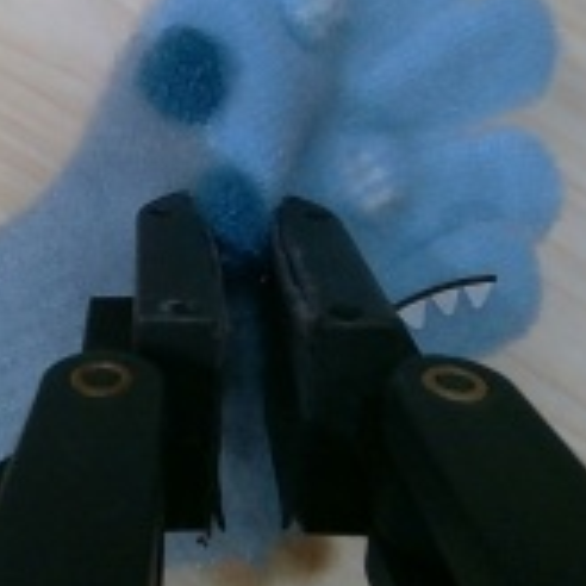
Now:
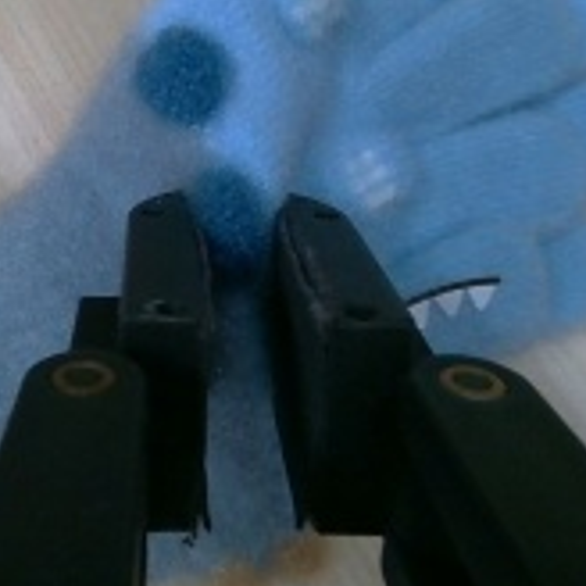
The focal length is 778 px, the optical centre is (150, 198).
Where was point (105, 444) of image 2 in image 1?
on the gripper
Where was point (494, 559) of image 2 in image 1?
on the gripper
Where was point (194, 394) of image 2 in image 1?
on the gripper
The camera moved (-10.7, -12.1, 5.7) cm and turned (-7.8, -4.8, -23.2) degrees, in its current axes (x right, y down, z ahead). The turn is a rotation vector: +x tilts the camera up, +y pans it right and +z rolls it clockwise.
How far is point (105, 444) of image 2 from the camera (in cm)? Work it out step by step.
In image 1: it moves with the camera, so can't triangulate
Depth ≈ 6.1 cm
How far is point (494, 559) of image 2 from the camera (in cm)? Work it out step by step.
In image 1: it moves with the camera, so can't triangulate
Depth ≈ 5.1 cm
